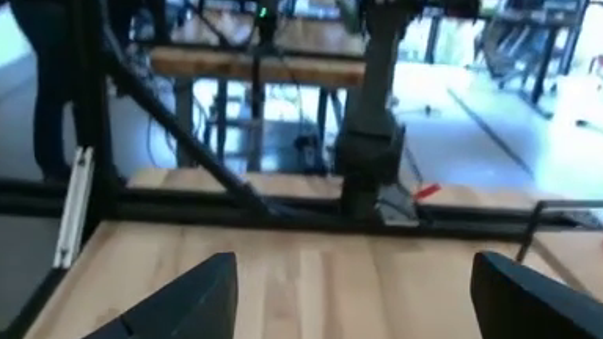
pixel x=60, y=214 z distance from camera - 691mm
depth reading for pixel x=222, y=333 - 91mm
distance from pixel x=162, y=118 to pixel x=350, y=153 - 246mm
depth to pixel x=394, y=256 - 672mm
